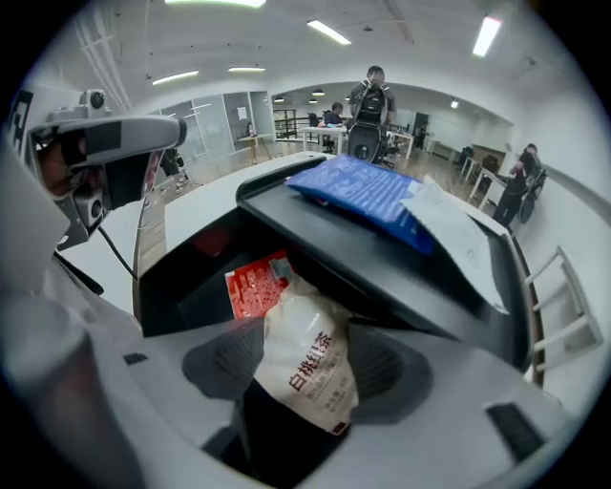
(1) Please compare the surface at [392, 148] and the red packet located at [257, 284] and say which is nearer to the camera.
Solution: red packet located at [257, 284]
